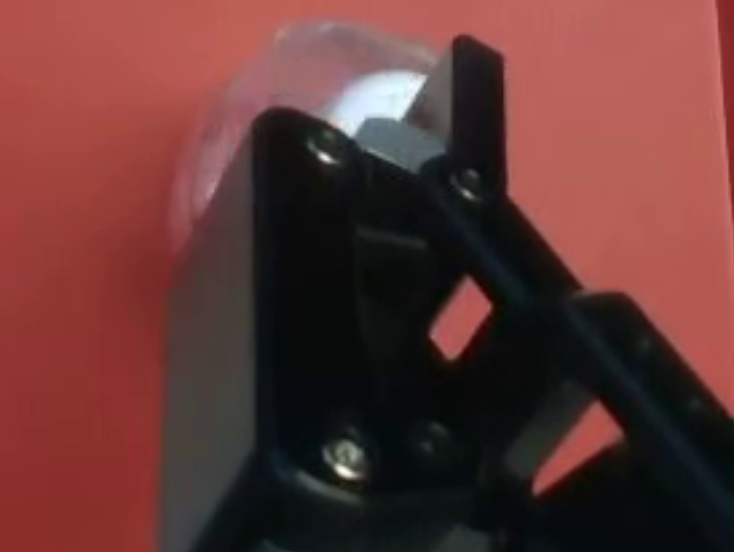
What's the camera's distance to the surface at 28,76 (m)?

0.523

Compute the depth of the surface at 671,22 in camera coordinates. Report lengths in m.

0.559

Estimate, in the real 3D scene, the distance from the surface at 38,207 to the surface at 537,14. Report lengths in m.

0.173

Is the surface at 76,196 at less than 0.4 m from the camera?

No

I'd like the distance from the camera to the surface at 143,116. Report lengths in m.

0.529

Find the distance between the surface at 537,14 and the camera. Report lengths in m.

0.551

What is the depth value of the surface at 620,156 (m)?

0.557

Length of the straight line joining the surface at 671,22 and the surface at 76,196 (m)?

0.206

